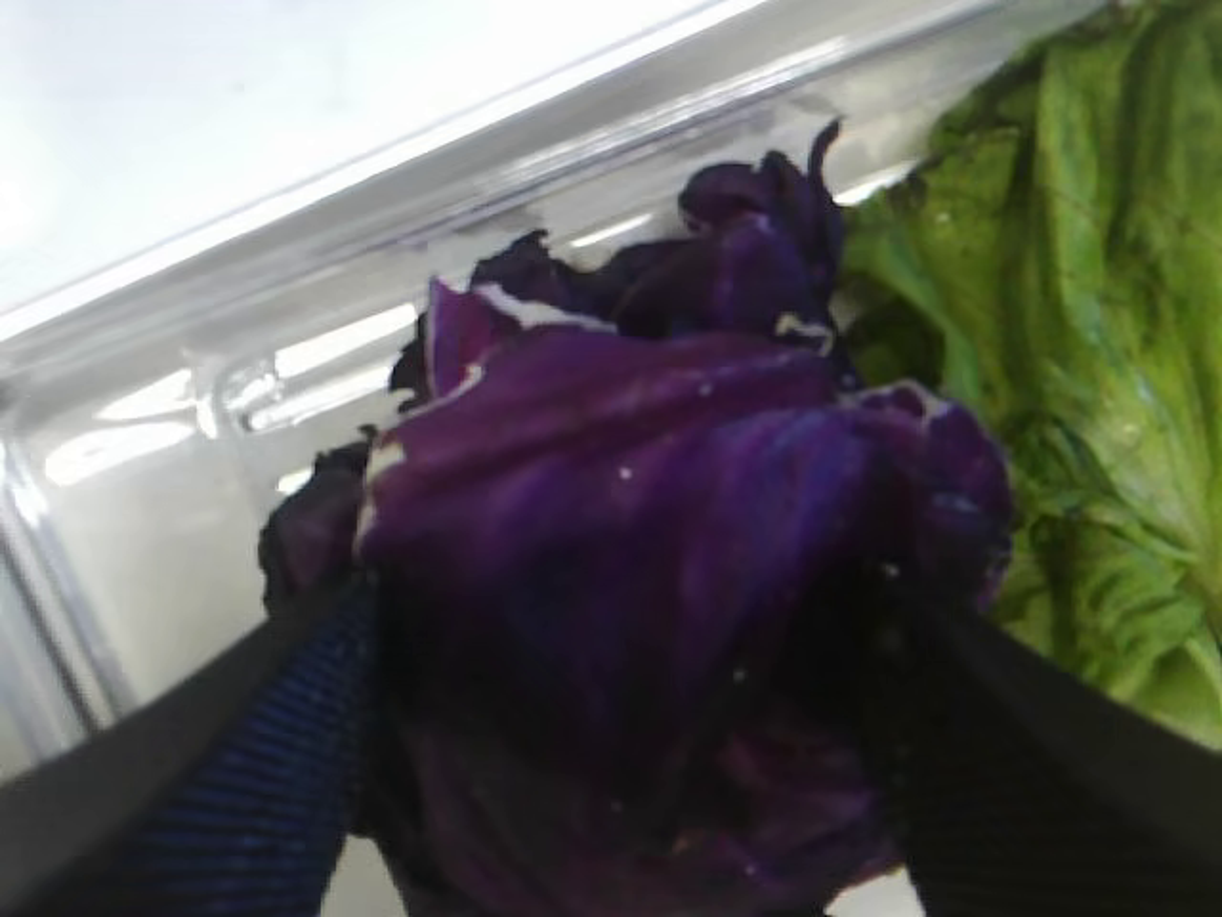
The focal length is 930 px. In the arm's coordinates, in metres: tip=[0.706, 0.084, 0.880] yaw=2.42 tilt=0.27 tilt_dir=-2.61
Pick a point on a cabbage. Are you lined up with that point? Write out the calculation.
Cabbage: pixel (648, 574)
Spot straight below the gripper: (621, 631)
Gap right in the picture ≈ 0.001 m
Gap up in the picture ≈ 0.012 m
Picture right, in the arm's axes = (cos(yaw), sin(yaw)) = (cos(2.42), sin(2.42)) = (-0.751, 0.661)
Picture up, in the arm's axes = (-sin(yaw), cos(yaw)) = (-0.661, -0.751)
Move = gap right × picture right + gap up × picture up = 0.001 × (-0.751, 0.661) + 0.012 × (-0.661, -0.751) = (-0.009, -0.008) m
Goal = tip + move = (0.706, 0.084) + (-0.009, -0.008) = (0.697, 0.076) m
Length of the move = √((-0.009)² + (-0.008)²) = 0.012 m
Lined up (within 0.02 m)? 0.012 < 0.02, so yes
